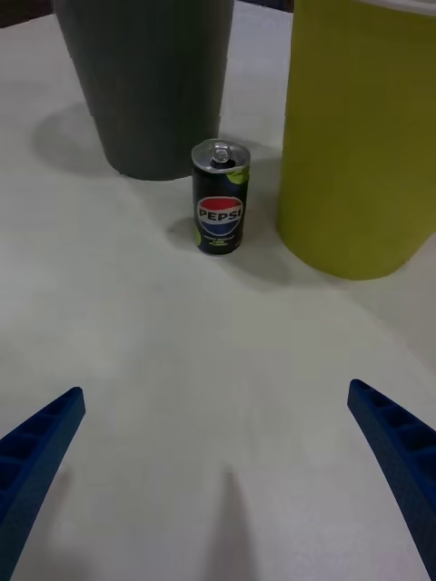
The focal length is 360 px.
the can located at (x=222, y=176) width (real) (m) ... 0.049
the can located at (x=222, y=176) longest dimension (m) ... 0.111
